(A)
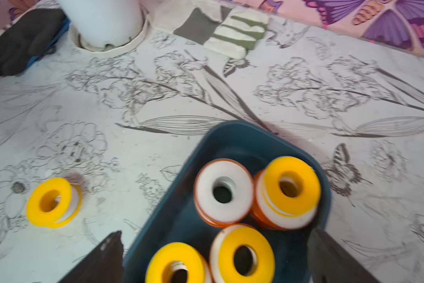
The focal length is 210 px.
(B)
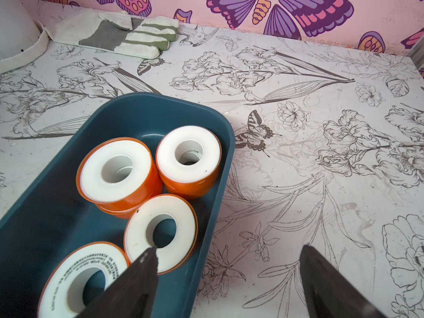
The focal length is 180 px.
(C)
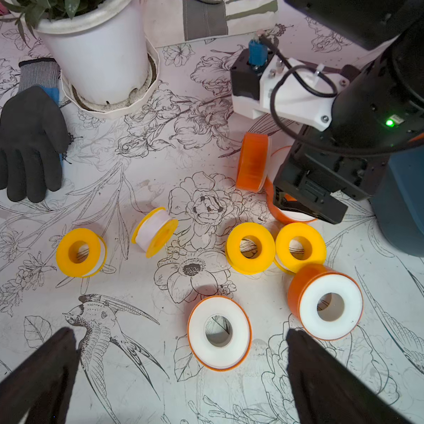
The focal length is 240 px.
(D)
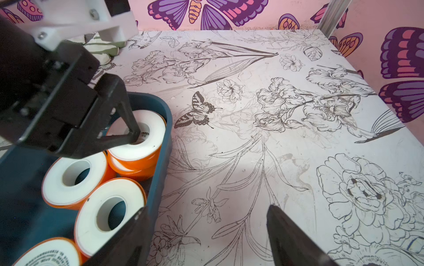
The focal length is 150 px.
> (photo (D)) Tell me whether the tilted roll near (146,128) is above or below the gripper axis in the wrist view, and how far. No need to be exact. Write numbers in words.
Up five millimetres.
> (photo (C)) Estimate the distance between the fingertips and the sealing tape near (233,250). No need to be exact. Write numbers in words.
Two hundred seven millimetres.
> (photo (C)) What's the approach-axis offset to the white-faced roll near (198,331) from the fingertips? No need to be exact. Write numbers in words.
One hundred nineteen millimetres.
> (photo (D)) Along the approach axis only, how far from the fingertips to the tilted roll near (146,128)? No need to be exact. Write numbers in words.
One hundred seven millimetres.
